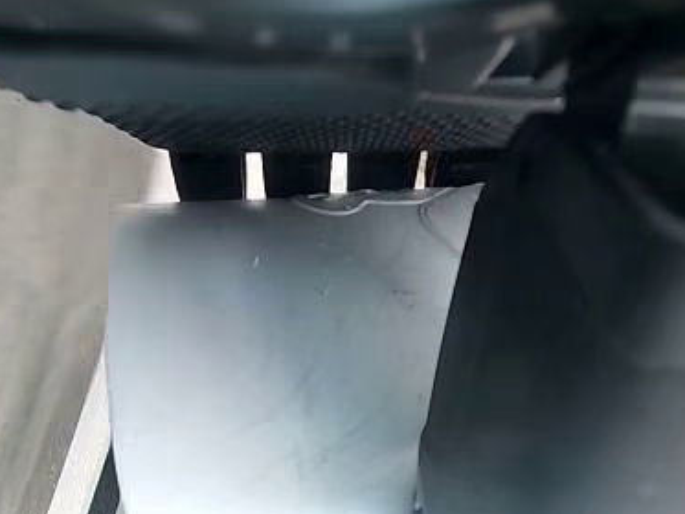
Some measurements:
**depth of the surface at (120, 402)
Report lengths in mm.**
around 79 mm

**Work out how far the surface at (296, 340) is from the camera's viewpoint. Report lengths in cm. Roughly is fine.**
around 8 cm

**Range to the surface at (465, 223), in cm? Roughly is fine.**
around 10 cm

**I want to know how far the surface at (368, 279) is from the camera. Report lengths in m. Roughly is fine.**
around 0.09 m

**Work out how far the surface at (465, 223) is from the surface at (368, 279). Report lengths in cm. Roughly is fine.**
around 2 cm

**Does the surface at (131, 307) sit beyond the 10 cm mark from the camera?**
no

